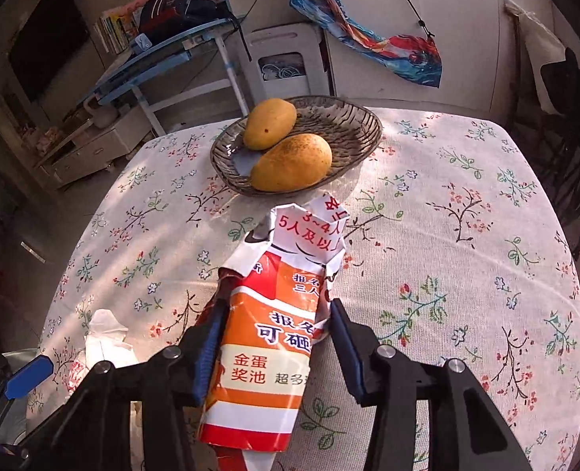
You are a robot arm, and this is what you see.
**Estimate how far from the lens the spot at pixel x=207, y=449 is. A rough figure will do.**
9 centimeters.

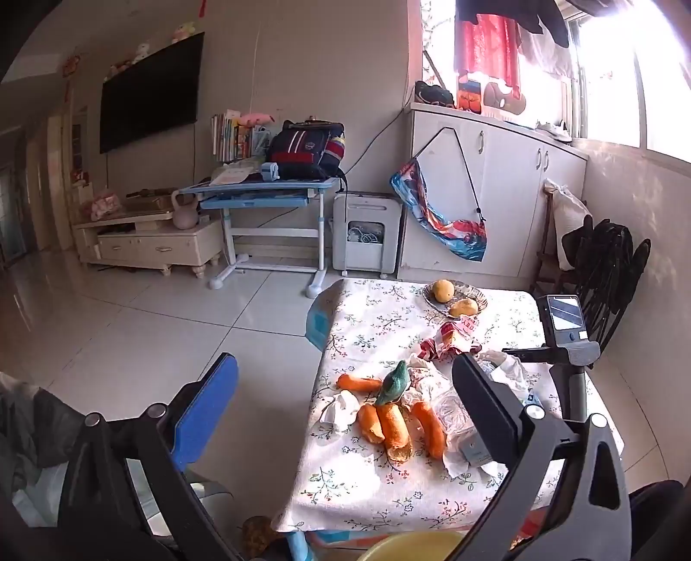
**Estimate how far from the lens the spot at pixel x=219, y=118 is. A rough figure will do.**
119 centimeters.

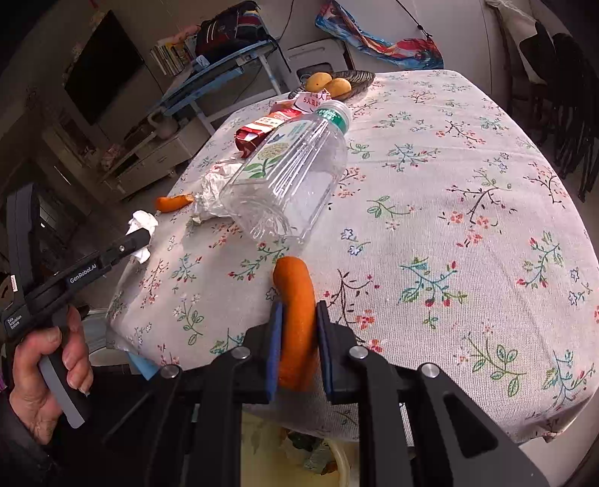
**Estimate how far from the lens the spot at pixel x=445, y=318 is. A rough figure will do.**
10 centimeters.

